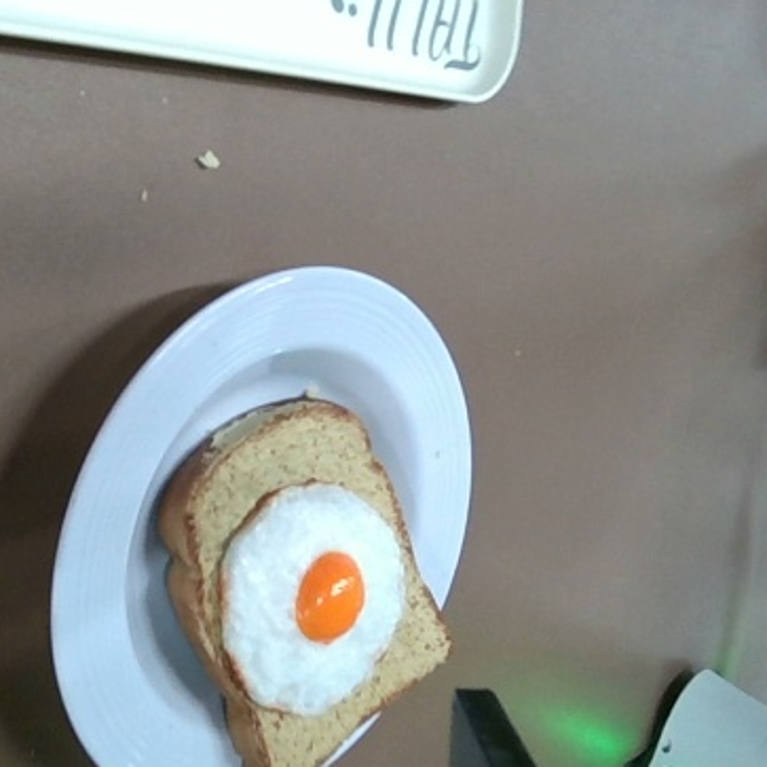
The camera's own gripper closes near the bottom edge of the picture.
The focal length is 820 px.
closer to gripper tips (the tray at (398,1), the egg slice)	the egg slice
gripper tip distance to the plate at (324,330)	0.179 m
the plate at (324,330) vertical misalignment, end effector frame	up: 0.084 m
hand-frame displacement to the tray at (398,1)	right: 0.067 m, up: 0.223 m and forward: 0.198 m
